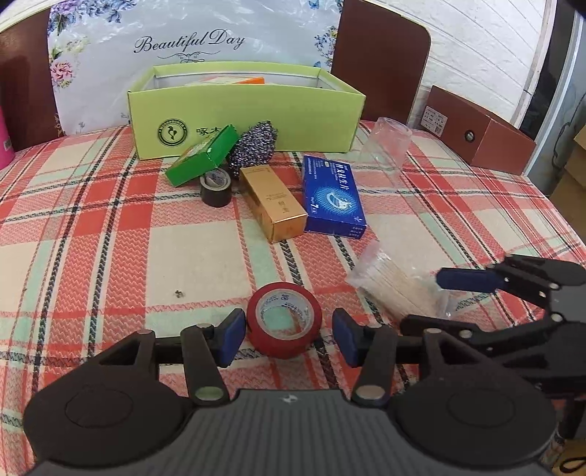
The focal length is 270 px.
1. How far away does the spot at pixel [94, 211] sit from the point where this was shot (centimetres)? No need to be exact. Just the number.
22
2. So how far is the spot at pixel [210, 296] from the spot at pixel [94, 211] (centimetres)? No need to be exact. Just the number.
16
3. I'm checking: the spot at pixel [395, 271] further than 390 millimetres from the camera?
nope
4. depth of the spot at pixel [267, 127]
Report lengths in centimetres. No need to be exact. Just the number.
28
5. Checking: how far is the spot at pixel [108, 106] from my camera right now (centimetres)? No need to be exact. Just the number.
33
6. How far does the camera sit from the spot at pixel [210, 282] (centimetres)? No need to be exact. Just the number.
19
